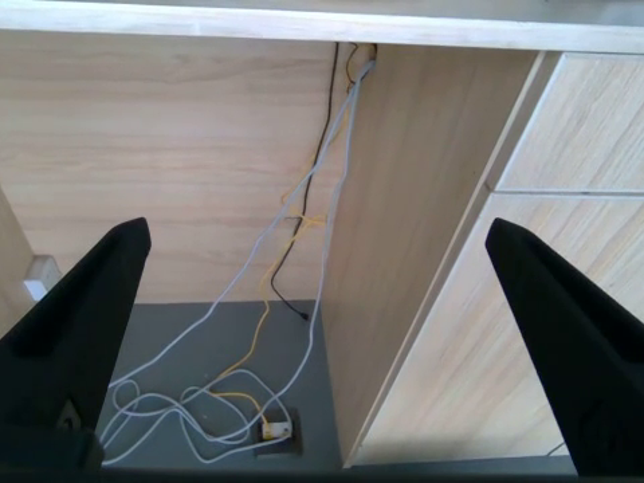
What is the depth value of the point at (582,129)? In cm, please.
38.1
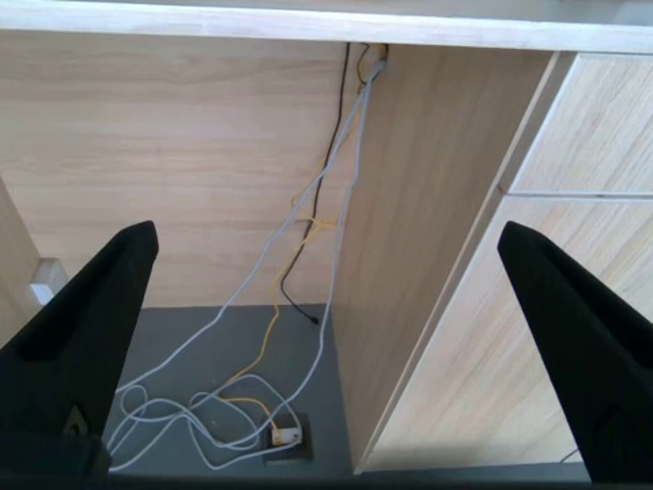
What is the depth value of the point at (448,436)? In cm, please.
82.5
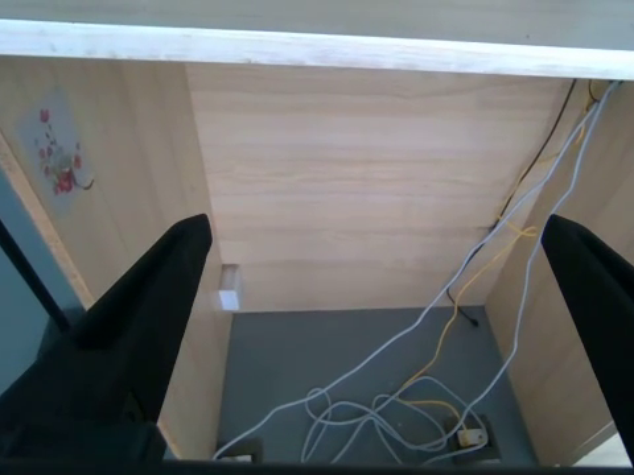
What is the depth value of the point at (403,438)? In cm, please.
105.1
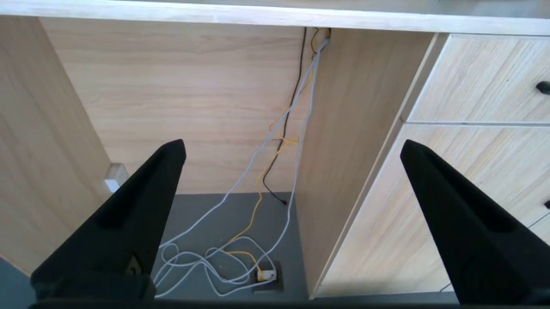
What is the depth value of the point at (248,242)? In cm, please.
116.5
